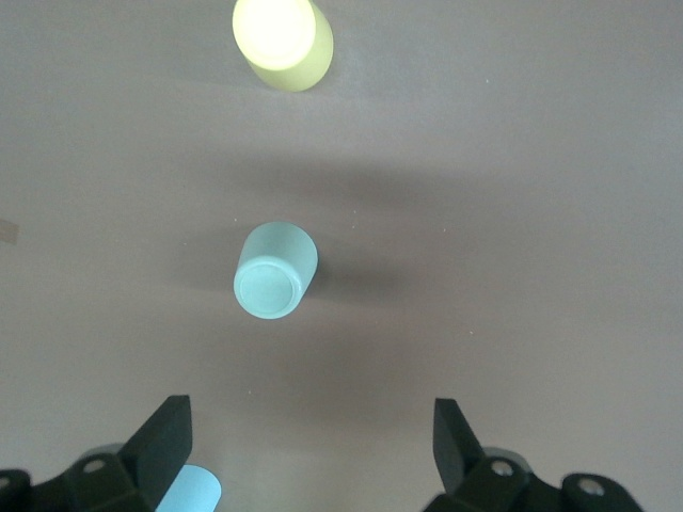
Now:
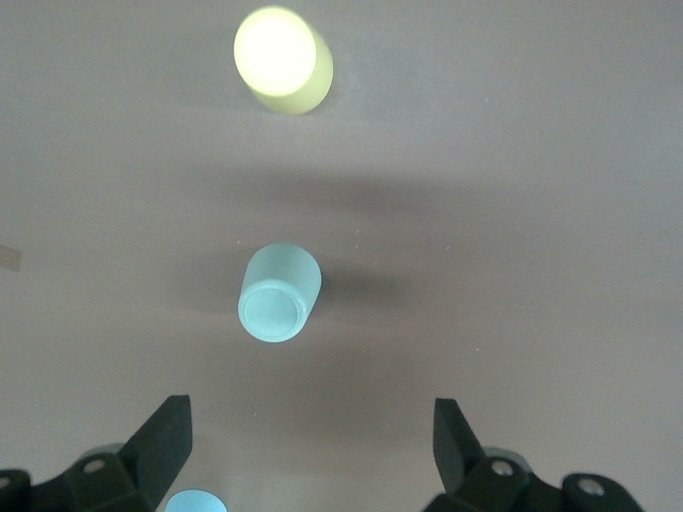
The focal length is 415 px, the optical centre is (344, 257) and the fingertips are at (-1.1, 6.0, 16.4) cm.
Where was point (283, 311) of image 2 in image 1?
[279, 287]
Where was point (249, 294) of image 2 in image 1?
[244, 271]
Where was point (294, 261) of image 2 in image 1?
[290, 240]
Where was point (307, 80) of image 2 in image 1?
[307, 54]
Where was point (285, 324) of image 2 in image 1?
[280, 301]
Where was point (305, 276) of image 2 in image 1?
[302, 254]
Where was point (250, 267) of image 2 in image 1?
[246, 244]
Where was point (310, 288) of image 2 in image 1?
[306, 266]
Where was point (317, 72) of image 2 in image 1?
[316, 46]
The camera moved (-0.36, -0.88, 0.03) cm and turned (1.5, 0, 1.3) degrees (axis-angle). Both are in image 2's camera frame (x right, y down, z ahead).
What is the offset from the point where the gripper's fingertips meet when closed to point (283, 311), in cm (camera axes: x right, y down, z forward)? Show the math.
In image 1: (279, 287)
Lens distortion: small, but the parallax is too slight for a reliable depth
Depth by eye ≈ 33.6 cm
Right of the camera = (x - centre x) * depth / focal length = (283 - 344) * 33.6 / 415 = -4.9 cm
Down from the camera = (y - centre y) * depth / focal length = (311 - 257) * 33.6 / 415 = 4.4 cm
From the fingertips = (right, down, depth) - fingertips = (-4.9, 4.4, 33.6) - (-1.1, 6.0, 16.4) = (-3.8, -1.6, 17.2) cm
Between the fingers? no
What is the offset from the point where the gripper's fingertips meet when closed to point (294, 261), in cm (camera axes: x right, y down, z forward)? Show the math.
In image 1: (290, 240)
Lens distortion: small
With the camera's turn undone = (290, 240) rotated by (-1.5, 0, -1.3) degrees = (290, 252)
Disparity in y = 252 - 261 = -9 px, too small to triangulate
Depth by eye ≈ 37.6 cm
Right of the camera = (x - centre x) * depth / focal length = (294 - 344) * 37.6 / 415 = -4.5 cm
Down from the camera = (y - centre y) * depth / focal length = (261 - 257) * 37.6 / 415 = 0.4 cm
From the fingertips = (right, down, depth) - fingertips = (-4.5, 0.4, 37.6) - (-1.1, 6.0, 16.4) = (-3.4, -5.6, 21.2) cm
Between the fingers? no
